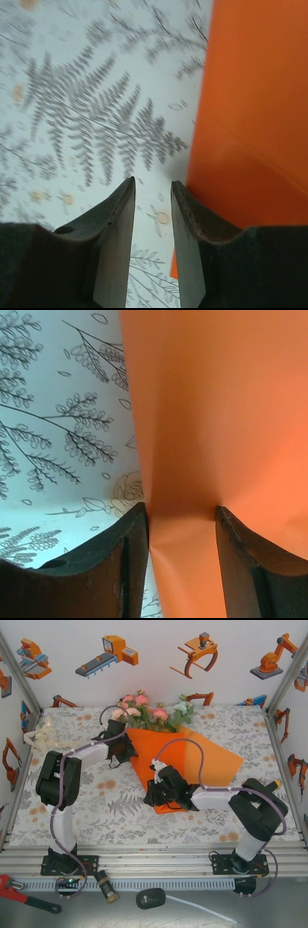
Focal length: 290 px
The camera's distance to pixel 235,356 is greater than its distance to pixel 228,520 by 0.02 m.
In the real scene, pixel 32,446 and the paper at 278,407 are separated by 0.12 m, point to point.
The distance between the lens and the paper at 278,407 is 0.15 m.
